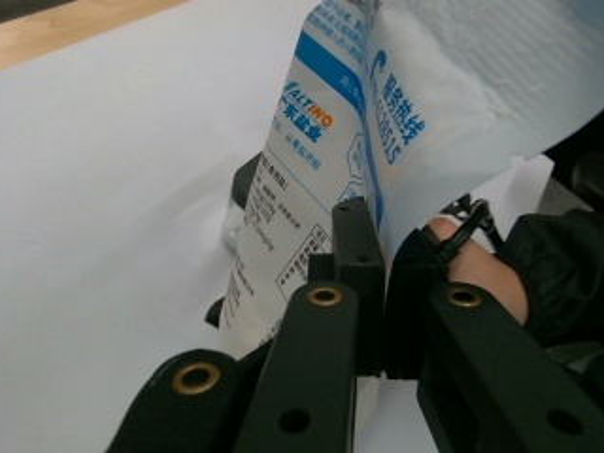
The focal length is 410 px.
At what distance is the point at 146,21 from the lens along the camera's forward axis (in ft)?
1.567

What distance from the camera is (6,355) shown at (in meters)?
0.269

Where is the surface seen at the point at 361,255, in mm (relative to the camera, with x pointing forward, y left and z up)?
(85, -12, -6)

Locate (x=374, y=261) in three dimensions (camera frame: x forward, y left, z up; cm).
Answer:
(8.3, -1.5, -0.7)

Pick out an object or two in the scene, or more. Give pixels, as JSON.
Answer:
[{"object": "pouch", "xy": [323, 159]}]

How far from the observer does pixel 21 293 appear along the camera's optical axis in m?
0.291

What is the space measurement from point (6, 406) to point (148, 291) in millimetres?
104

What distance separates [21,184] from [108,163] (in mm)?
65

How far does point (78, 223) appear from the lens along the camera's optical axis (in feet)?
1.078

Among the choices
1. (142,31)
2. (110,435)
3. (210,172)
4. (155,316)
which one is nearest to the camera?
(110,435)

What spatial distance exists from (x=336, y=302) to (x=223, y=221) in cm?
28.0

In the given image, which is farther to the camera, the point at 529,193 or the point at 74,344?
the point at 529,193

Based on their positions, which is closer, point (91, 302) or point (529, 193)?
point (91, 302)

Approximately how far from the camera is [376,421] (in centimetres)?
30.6

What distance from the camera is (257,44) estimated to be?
51.3cm

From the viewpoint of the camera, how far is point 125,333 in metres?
0.295

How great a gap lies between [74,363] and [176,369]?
0.857 feet

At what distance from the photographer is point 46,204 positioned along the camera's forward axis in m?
0.330
